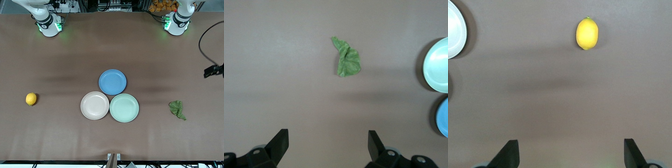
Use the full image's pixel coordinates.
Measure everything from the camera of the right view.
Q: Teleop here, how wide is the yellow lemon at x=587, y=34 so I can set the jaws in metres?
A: 0.063 metres
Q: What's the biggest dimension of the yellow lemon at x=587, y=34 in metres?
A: 0.091 metres
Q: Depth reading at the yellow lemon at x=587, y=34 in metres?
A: 0.489 metres
